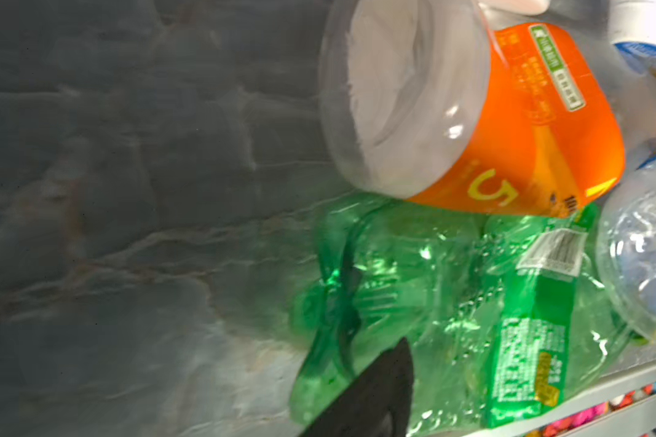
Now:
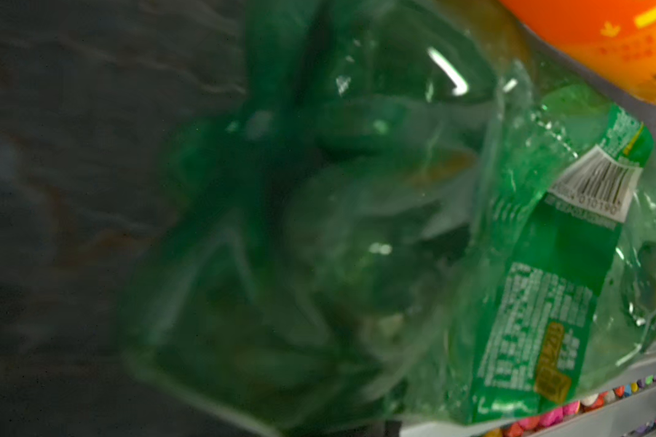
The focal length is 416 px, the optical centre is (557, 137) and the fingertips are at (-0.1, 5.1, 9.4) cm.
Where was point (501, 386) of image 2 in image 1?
[511, 401]
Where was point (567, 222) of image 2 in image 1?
[540, 282]
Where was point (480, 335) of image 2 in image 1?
[489, 371]
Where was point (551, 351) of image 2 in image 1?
[543, 371]
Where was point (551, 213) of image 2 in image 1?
[527, 279]
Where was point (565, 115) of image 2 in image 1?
[505, 231]
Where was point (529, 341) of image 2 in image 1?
[527, 367]
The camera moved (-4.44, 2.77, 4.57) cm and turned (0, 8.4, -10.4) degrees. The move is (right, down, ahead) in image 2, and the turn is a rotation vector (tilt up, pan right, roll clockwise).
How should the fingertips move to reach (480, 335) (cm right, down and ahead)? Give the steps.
In image 1: (489, 371)
Lens distortion: small
With the camera's turn undone = (489, 371) rotated by (0, -8.4, 10.4) degrees = (381, 359)
Shift in x = 381 − 480 = -99 px
Pixels from centre = 381 − 557 = -176 px
Depth = (focal length × move right − pixels from centre × move ahead) / shift = (416 × (-4.44) − (-176) × 4.57) / (-99) = (-1847.04 − (-804.32)) / (-99) = -1042.72 / (-99) = 10.5 cm
Right of the camera ≈ -2.0 cm
Down from the camera ≈ 4.8 cm
From the fingertips = (right, down, depth) − fingertips = (-2.0, 4.8, 10.5) − (-0.1, 5.1, 9.4) = (-1.9, -0.3, 1.1) cm
If I closed now, would that point be between the fingertips? maybe
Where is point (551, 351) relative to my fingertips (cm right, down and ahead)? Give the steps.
In image 1: (543, 371)
Lens distortion: small
With the camera's turn undone = (543, 371) rotated by (0, -8.4, 10.4) degrees = (438, 364)
Shift in x = 438 − 551 = -113 px
Pixels from centre = 438 − 557 = -119 px
Depth = (focal length × move right − pixels from centre × move ahead) / shift = (416 × (-4.44) − (-119) × 4.57) / (-113) = (-1847.04 − (-543.83)) / (-113) = -1303.21 / (-113) = 11.5 cm
Right of the camera ≈ -0.2 cm
Down from the camera ≈ 5.6 cm
From the fingertips = (right, down, depth) − fingertips = (-0.2, 5.6, 11.5) − (-0.1, 5.1, 9.4) = (-0.1, 0.5, 2.1) cm
If I closed now, would that point be between the fingertips? no
